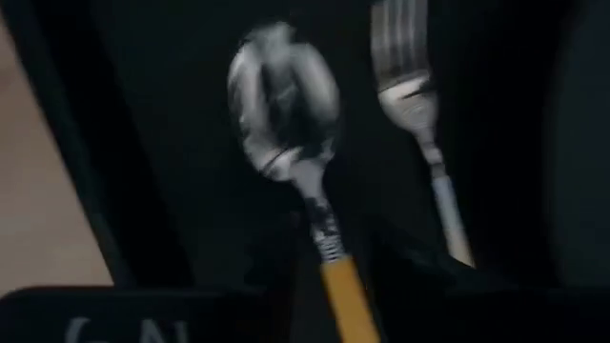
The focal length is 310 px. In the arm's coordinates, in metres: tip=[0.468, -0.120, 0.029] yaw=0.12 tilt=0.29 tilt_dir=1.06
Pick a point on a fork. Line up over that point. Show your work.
Fork: at (405, 67)
Going straight down, the gripper lands at: (322, 213)
Gap right in the image ≈ 0.038 m
Gap up in the image ≈ 0.062 m
Image right, in the arm's axes = (cos(yaw), sin(yaw)) = (cos(0.12), sin(0.12)) = (0.993, 0.120)
Image up, in the arm's axes = (-sin(yaw), cos(yaw)) = (-0.120, 0.993)
Move = gap right · image right + gap up · image up = 0.038 · (0.993, 0.120) + 0.062 · (-0.120, 0.993) = (0.030, 0.066) m
Goal = tip + move = (0.468, -0.120) + (0.030, 0.066) = (0.498, -0.054) m
Distance to move = √(0.030² + 0.066²) = 0.072 m
Lined up already (within 0.02 m)? 0.072 ≥ 0.02, so no
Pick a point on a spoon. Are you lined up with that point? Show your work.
Spoon: at (286, 105)
Going straight down, the gripper lands at: (322, 213)
Gap right in the image ≈ -0.015 m
Gap up in the image ≈ 0.045 m
Image right, in the arm's axes = (cos(yaw), sin(yaw)) = (cos(0.12), sin(0.12)) = (0.993, 0.120)
Image up, in the arm's axes = (-sin(yaw), cos(yaw)) = (-0.120, 0.993)
Move = gap right · image right + gap up · image up = -0.015 · (0.993, 0.120) + 0.045 · (-0.120, 0.993) = (-0.020, 0.043) m
Goal = tip + move = (0.468, -0.120) + (-0.020, 0.043) = (0.448, -0.077) m
Distance to move = √((-0.020)² + 0.043²) = 0.047 m
Lined up (within 0.02 m)? 0.047 ≥ 0.02, so no
